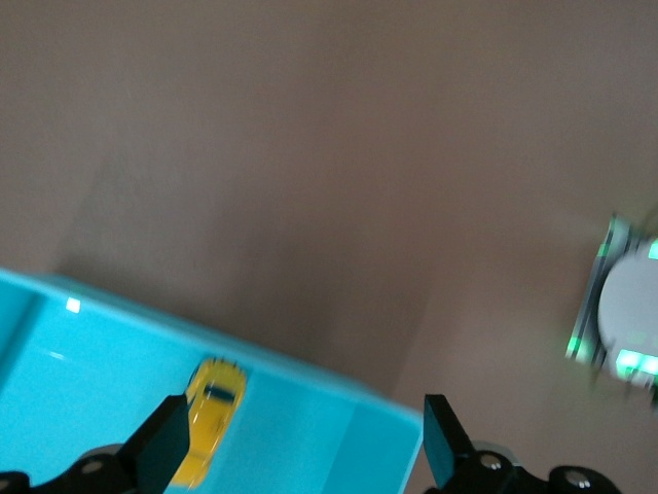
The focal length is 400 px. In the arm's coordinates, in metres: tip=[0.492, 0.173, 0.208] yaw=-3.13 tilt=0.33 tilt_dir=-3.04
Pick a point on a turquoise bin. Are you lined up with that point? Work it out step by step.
Turquoise bin: pixel (93, 359)
Spot straight below the gripper: (247, 309)
Error right in the picture ≈ -0.124 m
Error up in the picture ≈ -0.029 m
Picture right, in the arm's axes = (cos(yaw), sin(yaw)) = (cos(-3.13), sin(-3.13)) = (-1.000, -0.012)
Picture up, in the arm's axes = (-sin(yaw), cos(yaw)) = (0.012, -1.000)
Move = error right × picture right + error up × picture up = -0.124 × (-1.000, -0.012) + (-0.029) × (0.012, -1.000) = (0.124, 0.030) m
Target = tip + move = (0.492, 0.173) + (0.124, 0.030) = (0.616, 0.203) m
Distance to move = √(0.124² + 0.030²) = 0.128 m
Lined up (within 0.02 m)? 0.128 ≥ 0.02, so no
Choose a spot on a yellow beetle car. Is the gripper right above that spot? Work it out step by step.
Yellow beetle car: pixel (216, 390)
Spot straight below the gripper: (247, 309)
Error right in the picture ≈ -0.031 m
Error up in the picture ≈ -0.058 m
Picture right, in the arm's axes = (cos(yaw), sin(yaw)) = (cos(-3.13), sin(-3.13)) = (-1.000, -0.012)
Picture up, in the arm's axes = (-sin(yaw), cos(yaw)) = (0.012, -1.000)
Move = error right × picture right + error up × picture up = -0.031 × (-1.000, -0.012) + (-0.058) × (0.012, -1.000) = (0.030, 0.058) m
Target = tip + move = (0.492, 0.173) + (0.030, 0.058) = (0.522, 0.231) m
Distance to move = √(0.030² + 0.058²) = 0.065 m
Lined up (within 0.02 m)? 0.065 ≥ 0.02, so no
